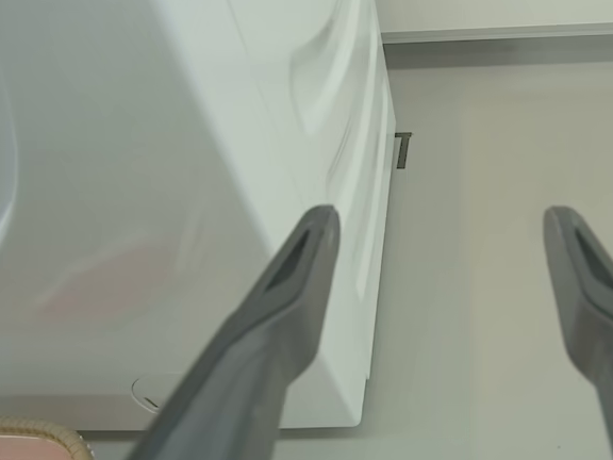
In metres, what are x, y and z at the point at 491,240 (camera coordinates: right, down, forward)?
(0.201, 0.013, 0.557)

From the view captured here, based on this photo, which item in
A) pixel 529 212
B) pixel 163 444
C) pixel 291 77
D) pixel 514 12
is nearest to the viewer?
pixel 163 444

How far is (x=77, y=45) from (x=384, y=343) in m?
0.385

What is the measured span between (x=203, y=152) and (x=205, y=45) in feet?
0.146

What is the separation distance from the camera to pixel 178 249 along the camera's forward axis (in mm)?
281

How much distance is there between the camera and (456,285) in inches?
20.83

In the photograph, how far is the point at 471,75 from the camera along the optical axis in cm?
78.0

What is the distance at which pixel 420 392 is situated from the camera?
46.5 cm

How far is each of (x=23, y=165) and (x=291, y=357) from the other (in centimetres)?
20.9

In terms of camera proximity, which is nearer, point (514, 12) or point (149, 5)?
point (149, 5)

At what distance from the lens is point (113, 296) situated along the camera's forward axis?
323 mm

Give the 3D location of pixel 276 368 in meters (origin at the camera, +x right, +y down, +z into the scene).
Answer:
(-0.004, 0.020, 0.080)

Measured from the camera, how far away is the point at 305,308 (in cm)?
8.7

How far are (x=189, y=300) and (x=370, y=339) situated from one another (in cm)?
21.6

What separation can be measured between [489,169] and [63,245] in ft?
1.606

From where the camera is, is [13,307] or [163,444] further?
[13,307]

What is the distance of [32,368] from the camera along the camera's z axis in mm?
409

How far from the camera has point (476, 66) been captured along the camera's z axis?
79.5cm

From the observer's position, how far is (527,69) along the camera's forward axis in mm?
757

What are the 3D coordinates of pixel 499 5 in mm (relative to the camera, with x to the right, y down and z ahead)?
(274, -324, 694)

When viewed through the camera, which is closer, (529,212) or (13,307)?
(13,307)

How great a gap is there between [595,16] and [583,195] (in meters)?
0.305

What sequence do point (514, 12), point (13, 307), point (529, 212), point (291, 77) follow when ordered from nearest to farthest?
1. point (291, 77)
2. point (13, 307)
3. point (529, 212)
4. point (514, 12)
